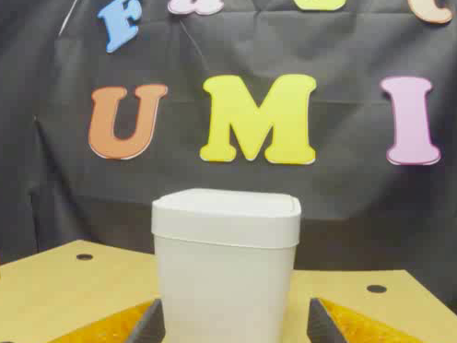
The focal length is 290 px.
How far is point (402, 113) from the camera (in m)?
0.763
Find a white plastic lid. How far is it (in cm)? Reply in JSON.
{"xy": [199, 215], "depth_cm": 35.7}
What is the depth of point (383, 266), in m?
0.803
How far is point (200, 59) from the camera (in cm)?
93.5
